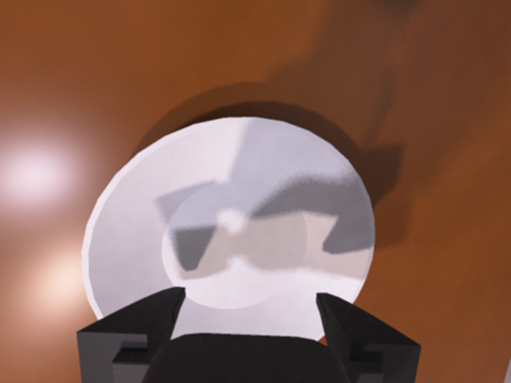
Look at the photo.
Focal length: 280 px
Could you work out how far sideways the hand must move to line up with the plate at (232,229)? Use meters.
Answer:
left: 0.012 meters
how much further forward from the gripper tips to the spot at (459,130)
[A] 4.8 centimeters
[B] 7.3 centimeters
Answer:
A
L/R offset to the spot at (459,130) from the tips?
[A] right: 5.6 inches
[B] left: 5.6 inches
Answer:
A
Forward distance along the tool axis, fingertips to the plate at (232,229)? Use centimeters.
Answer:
1.6 centimeters
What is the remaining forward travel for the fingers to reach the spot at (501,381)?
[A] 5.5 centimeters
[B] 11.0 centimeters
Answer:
B
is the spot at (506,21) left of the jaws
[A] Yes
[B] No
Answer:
B
